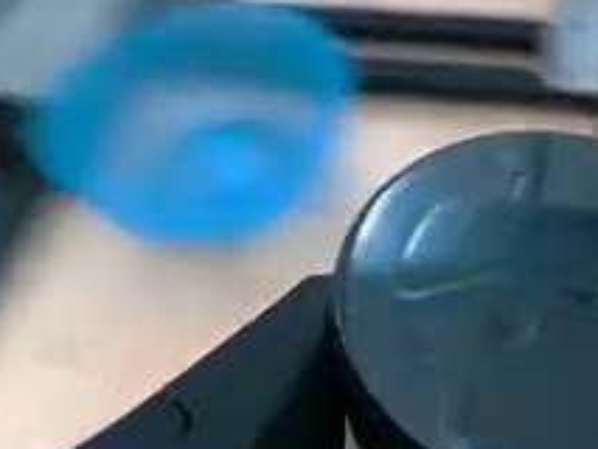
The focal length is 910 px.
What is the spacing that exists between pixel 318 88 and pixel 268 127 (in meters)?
0.040

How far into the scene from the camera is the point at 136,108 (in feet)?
1.809

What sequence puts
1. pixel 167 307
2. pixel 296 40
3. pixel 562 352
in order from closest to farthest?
pixel 562 352
pixel 167 307
pixel 296 40

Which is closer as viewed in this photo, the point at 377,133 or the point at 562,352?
the point at 562,352

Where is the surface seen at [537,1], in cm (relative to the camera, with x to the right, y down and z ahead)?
(16.3, -15.2, 59.7)

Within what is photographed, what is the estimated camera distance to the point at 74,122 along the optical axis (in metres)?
0.513

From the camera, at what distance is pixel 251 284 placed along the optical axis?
1.610 feet

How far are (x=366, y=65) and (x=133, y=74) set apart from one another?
0.142 meters

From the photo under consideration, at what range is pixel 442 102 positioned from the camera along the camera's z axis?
55.8 centimetres

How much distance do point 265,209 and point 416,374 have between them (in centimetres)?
40.4

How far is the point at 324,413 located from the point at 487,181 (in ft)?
0.095

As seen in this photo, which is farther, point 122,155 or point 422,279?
point 122,155

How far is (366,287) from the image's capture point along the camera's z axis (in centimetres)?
8.9

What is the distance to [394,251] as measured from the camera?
0.091m

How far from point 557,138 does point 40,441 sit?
396mm

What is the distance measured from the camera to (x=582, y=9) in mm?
561

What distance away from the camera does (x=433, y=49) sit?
22.69 inches

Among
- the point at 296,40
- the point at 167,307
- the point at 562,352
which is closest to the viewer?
the point at 562,352

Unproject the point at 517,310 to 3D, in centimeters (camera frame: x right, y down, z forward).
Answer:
(2.1, 0.8, 8.5)

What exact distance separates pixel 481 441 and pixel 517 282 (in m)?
0.016

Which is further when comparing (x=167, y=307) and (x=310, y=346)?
(x=167, y=307)

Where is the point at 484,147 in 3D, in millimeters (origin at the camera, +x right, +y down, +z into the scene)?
(20, -8, 98)

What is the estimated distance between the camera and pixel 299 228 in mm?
511
